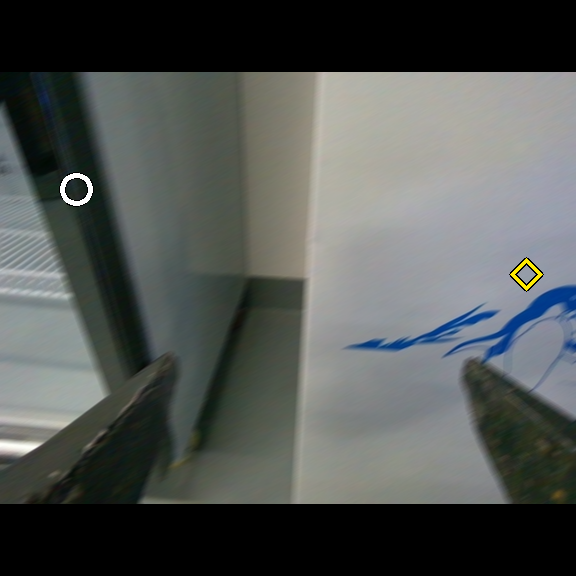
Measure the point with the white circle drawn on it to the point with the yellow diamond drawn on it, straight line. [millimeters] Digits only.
341
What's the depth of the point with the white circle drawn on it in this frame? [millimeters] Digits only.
272
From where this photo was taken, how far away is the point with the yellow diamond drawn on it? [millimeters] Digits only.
257
